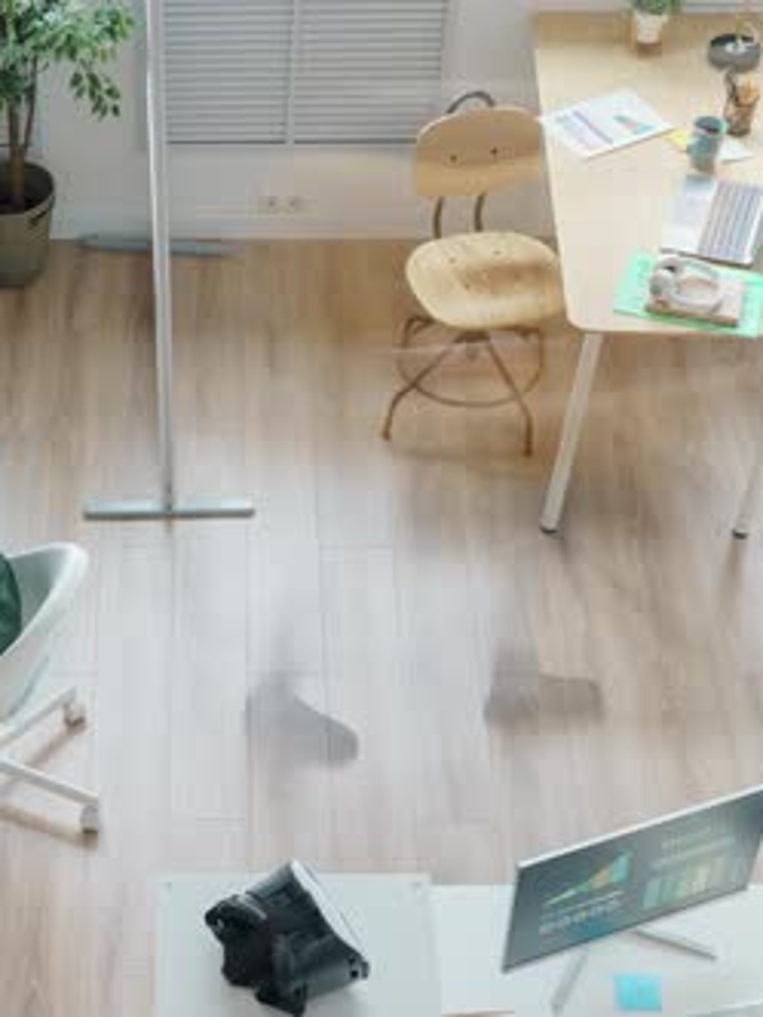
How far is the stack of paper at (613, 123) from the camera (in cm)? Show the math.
Opposite edges: (551, 138), (653, 107)
True span ≈ 30.5 cm
Apparent span = √((653 − 551)² + (138 − 107)²) = 107 px
Focal length ≈ 1770 px
Depth = focal length × true span ÷ apparent span = 1770 × 30.5 ÷ 107 = 504.5 cm
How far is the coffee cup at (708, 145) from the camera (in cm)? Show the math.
Opposite edges: (712, 115), (698, 173)
True span ≈ 16.3 cm
Apparent span = √((712 − 698)² + (173 − 115)²) = 60 px
Depth = focal length × true span ÷ apparent span = 1770 × 16.3 ÷ 60 = 480.9 cm
